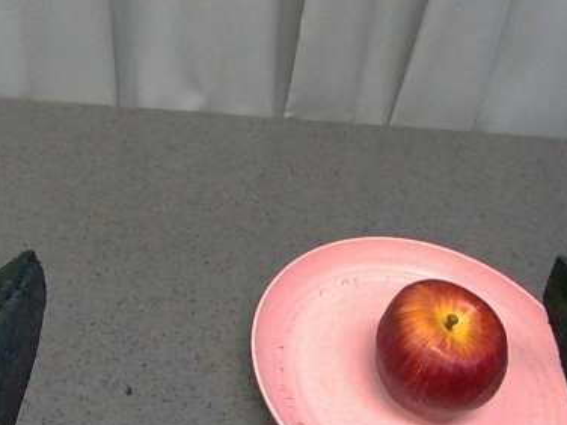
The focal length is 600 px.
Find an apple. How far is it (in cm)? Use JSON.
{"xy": [441, 336], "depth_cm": 35.9}
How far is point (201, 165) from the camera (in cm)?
63.0
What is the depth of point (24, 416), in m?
0.379
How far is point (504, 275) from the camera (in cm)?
52.0
